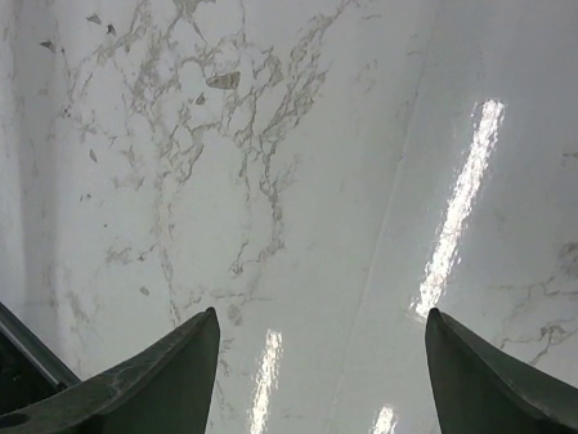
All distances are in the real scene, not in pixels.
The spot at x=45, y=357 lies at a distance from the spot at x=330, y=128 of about 41.4 cm.
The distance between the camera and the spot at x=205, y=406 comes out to 13.3 cm.
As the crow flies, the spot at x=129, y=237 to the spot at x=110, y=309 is 7.4 cm.
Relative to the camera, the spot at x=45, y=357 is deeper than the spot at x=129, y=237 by 13.9 cm.
